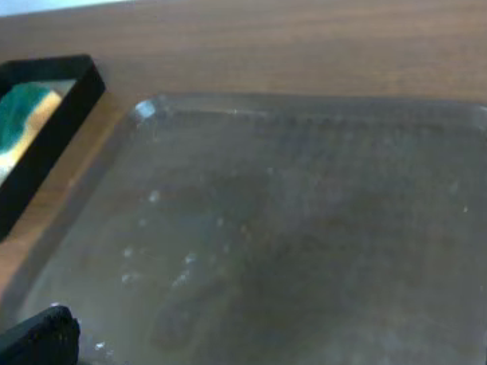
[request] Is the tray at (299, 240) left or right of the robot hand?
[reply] right
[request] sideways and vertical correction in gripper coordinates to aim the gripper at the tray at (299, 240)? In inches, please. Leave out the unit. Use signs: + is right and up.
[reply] (0.5, -5.0)
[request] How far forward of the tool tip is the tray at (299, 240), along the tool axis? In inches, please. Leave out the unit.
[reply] 8.9
